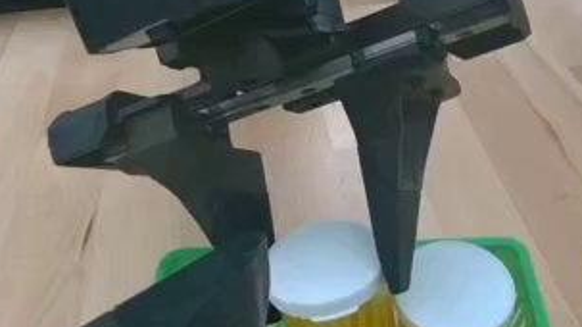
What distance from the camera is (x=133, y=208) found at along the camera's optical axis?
373 millimetres

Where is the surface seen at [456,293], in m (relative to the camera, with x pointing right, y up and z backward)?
(0.061, -0.048, -0.223)

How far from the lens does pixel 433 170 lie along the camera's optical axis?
0.372m

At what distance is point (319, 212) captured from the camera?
0.355m

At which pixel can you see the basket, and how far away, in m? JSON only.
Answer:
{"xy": [529, 277], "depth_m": 0.240}

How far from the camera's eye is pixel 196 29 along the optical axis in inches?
8.56

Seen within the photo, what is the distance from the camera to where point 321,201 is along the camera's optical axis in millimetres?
361

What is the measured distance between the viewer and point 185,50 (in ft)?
0.727

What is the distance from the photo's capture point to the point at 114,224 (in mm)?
365

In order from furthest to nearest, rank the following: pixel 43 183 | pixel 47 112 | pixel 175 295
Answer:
pixel 47 112
pixel 43 183
pixel 175 295

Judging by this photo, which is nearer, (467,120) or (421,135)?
(421,135)

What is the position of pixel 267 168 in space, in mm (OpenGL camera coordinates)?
(-13, -3, -388)

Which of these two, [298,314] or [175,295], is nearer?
[175,295]

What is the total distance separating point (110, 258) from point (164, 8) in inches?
7.65

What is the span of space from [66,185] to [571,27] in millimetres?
392

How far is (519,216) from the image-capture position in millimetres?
336

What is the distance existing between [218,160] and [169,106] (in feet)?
0.088

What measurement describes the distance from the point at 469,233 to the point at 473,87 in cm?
14.1
